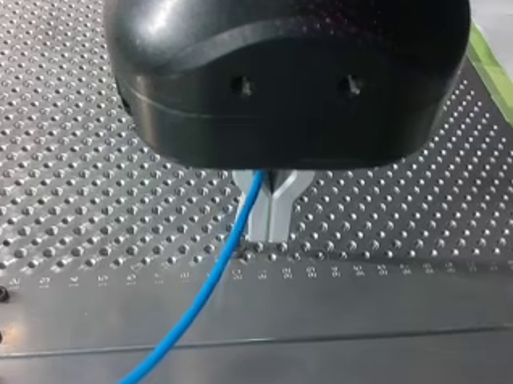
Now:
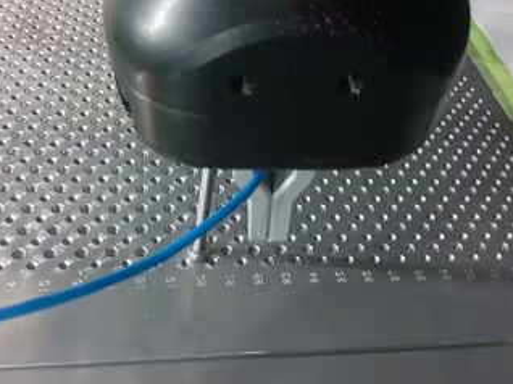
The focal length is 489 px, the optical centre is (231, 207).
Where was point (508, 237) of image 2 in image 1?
[505, 233]
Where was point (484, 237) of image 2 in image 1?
[484, 233]
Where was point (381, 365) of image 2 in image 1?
[396, 347]
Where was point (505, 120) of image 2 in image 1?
[503, 122]
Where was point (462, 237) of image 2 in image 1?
[464, 234]
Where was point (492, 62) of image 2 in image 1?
[491, 65]
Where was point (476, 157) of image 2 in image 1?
[477, 158]
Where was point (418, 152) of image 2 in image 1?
[424, 154]
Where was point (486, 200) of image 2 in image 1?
[485, 199]
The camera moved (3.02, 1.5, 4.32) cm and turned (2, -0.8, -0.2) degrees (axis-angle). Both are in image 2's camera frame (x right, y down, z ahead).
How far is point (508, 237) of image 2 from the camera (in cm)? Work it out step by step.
Match in image 1: (505, 233)
Lens distortion: small
Without the rotation = (505, 233) rotated by (-2, 0.8, 0.2) degrees = (515, 251)
Parallax in y = 251 - 237 = 14 px
Pixels from centre = 251 - 207 = 44 px
Depth = (focal length × move down - pixels from centre × move ahead) / parallax = (489 × 1.5 - 44 × 4.32) / 14 = (733.5 - 190.08) / 14 = 543.42 / 14 = 38.8 cm
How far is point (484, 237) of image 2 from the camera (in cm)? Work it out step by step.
Match in image 1: (484, 233)
Lens distortion: small
Without the rotation = (484, 233) rotated by (-2, 0.8, 0.2) degrees = (493, 251)
Parallax in y = 251 - 237 = 14 px
Pixels from centre = 251 - 207 = 44 px
Depth = (focal length × move down - pixels from centre × move ahead) / parallax = (489 × 1.5 - 44 × 4.32) / 14 = (733.5 - 190.08) / 14 = 543.42 / 14 = 38.8 cm
